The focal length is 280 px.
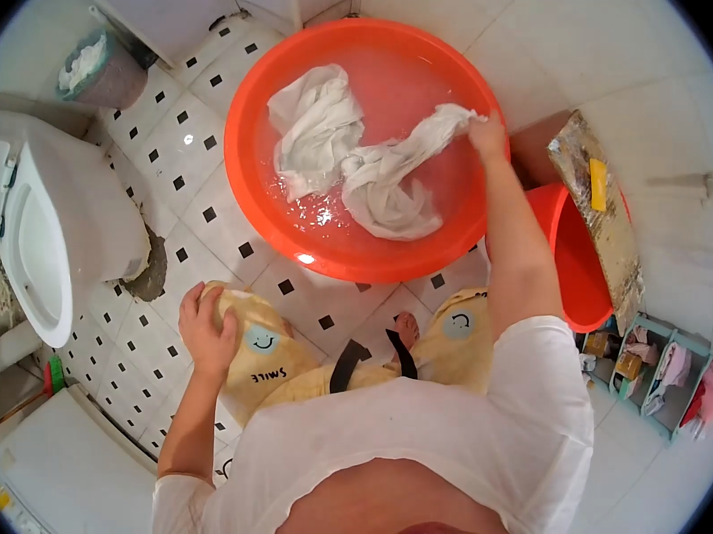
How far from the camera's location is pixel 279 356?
43.5cm

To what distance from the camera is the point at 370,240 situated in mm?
657

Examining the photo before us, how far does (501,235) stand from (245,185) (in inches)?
20.02

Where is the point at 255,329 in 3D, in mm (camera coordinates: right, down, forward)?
(-160, 99, 405)

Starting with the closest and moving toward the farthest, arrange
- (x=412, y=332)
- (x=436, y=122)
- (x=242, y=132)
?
(x=242, y=132)
(x=436, y=122)
(x=412, y=332)

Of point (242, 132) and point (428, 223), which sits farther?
point (428, 223)

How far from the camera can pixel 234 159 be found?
53.2 cm

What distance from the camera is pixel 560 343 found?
7.73 inches

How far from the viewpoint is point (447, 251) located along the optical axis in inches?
27.16

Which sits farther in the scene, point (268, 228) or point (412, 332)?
point (412, 332)

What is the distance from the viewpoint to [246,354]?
0.386m

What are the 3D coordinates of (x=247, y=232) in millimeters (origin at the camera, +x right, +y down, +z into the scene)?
(-296, -96, 703)

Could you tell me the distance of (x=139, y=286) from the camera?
692mm

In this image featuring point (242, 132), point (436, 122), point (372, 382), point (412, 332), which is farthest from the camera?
point (412, 332)

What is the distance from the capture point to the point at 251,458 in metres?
0.219

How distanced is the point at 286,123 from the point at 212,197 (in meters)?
0.290

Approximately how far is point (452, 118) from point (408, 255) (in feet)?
1.206

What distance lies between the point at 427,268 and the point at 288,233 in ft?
1.166

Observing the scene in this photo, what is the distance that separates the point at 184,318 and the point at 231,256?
377 mm

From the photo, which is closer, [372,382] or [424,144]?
[372,382]

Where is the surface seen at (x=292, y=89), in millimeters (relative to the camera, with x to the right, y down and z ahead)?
(-160, -456, 581)

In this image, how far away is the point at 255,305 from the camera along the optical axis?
1.417ft

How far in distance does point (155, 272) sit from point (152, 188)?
26.7 cm
